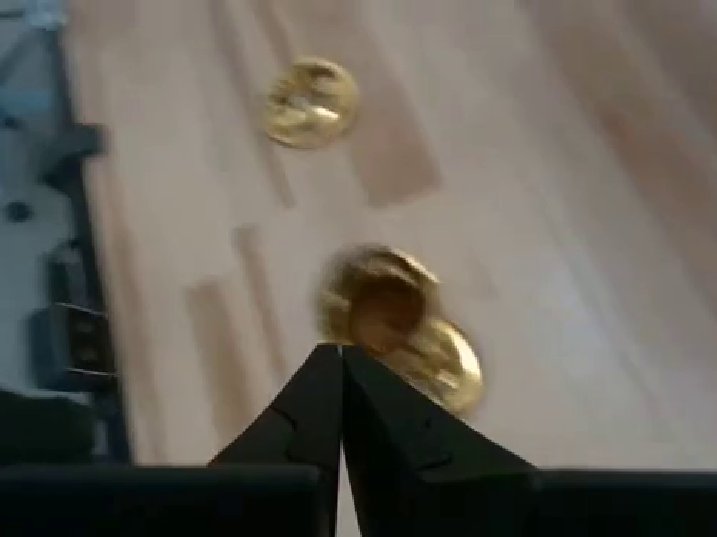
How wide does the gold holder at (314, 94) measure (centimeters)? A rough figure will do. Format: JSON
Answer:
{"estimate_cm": 6}
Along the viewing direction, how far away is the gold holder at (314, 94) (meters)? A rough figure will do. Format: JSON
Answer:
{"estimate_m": 0.34}
